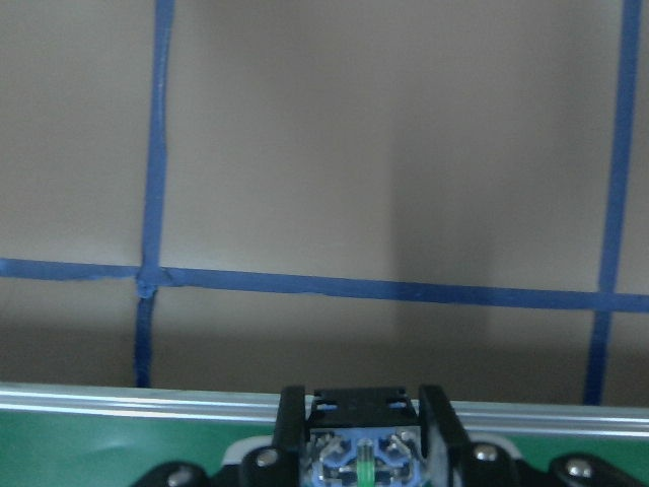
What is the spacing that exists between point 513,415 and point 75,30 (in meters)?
0.28

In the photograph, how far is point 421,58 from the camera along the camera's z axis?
0.25m

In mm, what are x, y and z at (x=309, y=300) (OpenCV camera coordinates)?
(-9, 31, 253)

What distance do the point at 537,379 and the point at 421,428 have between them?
0.14 meters

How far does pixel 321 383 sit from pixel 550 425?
11.4 centimetres

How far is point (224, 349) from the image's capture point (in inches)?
10.02

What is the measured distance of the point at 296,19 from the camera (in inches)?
9.59

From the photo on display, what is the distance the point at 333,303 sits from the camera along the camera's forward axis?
25.3 cm

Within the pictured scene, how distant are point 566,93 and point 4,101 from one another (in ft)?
0.97

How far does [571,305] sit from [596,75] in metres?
0.12

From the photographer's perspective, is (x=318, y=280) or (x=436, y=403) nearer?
(x=436, y=403)

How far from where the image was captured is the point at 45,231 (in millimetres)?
250

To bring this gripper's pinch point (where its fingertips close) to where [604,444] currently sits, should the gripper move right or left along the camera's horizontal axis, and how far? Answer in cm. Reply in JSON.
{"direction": "right", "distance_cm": 9.8}

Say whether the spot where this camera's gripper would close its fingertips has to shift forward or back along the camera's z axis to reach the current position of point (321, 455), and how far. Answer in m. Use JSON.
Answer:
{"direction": "back", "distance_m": 0.022}

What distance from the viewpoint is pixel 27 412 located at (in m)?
0.18

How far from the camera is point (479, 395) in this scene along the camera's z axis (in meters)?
0.26

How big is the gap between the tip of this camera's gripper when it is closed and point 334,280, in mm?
100

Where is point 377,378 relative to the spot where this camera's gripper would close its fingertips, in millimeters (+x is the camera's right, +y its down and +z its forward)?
(16, 16, 96)

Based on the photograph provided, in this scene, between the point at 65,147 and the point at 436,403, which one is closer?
the point at 436,403

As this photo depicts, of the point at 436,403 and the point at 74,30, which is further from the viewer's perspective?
the point at 74,30

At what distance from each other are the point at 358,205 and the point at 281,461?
159 mm

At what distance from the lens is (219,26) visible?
0.24 metres

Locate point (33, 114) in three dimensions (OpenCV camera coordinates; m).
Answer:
(-0.153, -0.068, 0.246)

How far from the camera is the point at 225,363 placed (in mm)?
255

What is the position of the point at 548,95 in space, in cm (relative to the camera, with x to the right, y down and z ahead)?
(11.6, -7.8, 24.7)
